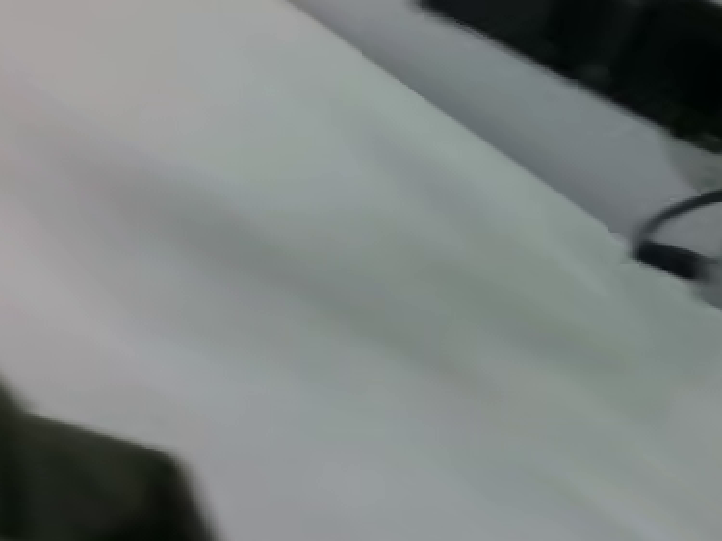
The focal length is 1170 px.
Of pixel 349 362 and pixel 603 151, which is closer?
pixel 349 362

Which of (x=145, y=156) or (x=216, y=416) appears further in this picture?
(x=145, y=156)

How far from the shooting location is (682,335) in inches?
23.77

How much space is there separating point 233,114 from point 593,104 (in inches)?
9.11

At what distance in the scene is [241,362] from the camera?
38.5 centimetres

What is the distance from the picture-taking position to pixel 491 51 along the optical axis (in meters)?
0.656

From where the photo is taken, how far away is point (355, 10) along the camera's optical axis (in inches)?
26.02

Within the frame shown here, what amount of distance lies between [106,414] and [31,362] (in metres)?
0.025

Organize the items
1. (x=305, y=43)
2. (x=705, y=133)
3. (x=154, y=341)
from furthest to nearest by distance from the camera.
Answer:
1. (x=305, y=43)
2. (x=154, y=341)
3. (x=705, y=133)

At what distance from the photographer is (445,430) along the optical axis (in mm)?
419

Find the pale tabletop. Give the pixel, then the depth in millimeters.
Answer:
(387, 316), 458 millimeters

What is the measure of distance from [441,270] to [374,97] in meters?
0.147

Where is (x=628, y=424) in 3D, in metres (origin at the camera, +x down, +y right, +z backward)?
(0.066, 0.115, -0.498)

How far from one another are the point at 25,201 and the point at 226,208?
8.6 cm

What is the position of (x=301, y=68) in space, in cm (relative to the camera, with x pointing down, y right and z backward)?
(-10.3, -3.0, -60.1)

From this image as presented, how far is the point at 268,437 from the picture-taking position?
1.191 feet

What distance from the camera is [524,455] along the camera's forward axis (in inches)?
17.08

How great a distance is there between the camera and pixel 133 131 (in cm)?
46.3
